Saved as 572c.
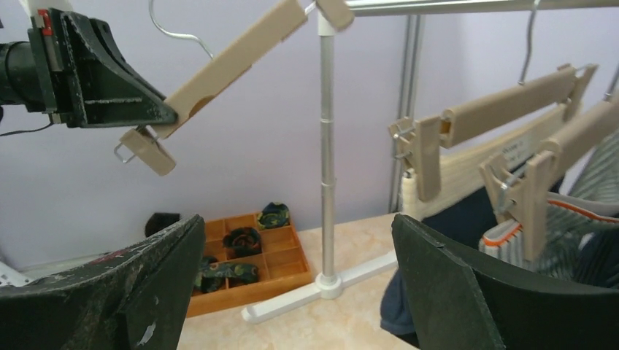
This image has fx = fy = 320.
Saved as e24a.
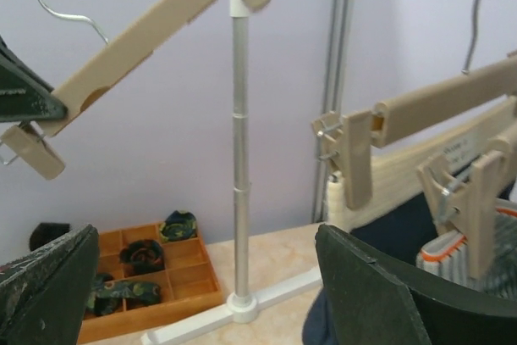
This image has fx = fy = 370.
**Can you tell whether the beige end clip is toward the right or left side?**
left

